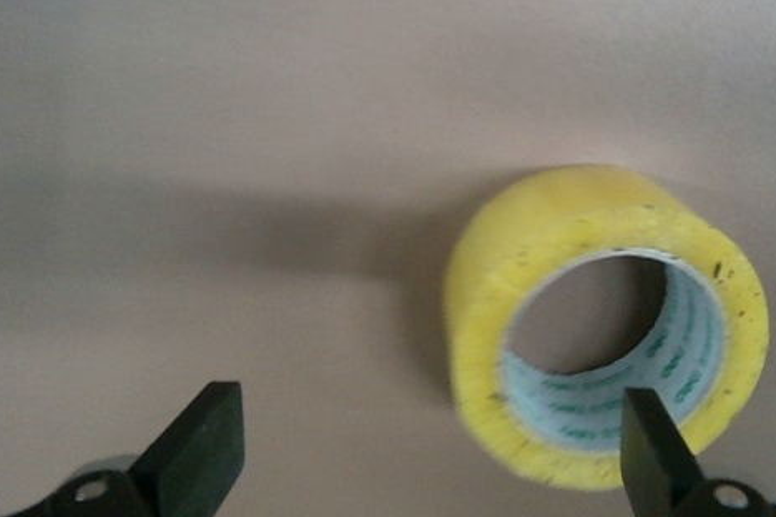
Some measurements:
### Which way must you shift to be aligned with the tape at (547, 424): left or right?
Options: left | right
right

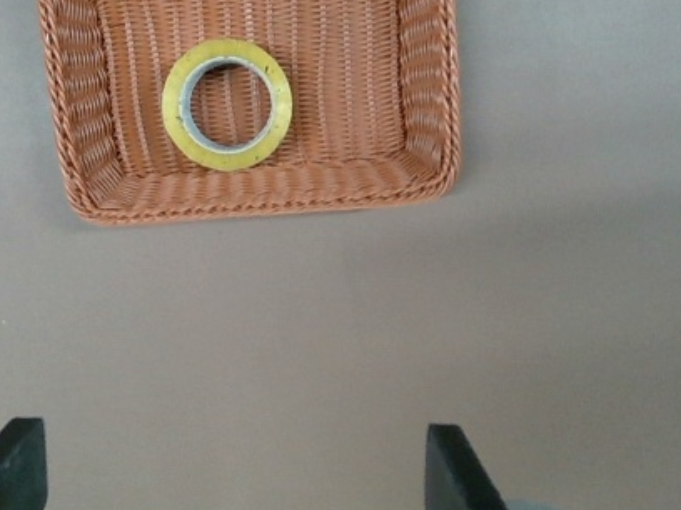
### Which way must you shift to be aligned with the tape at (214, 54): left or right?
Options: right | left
left

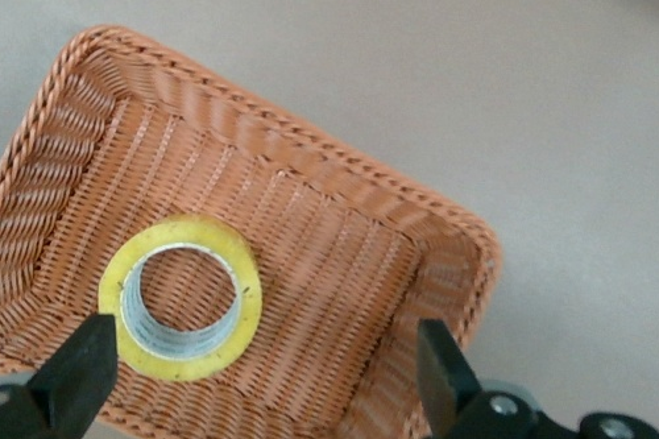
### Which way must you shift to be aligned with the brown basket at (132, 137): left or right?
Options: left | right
left

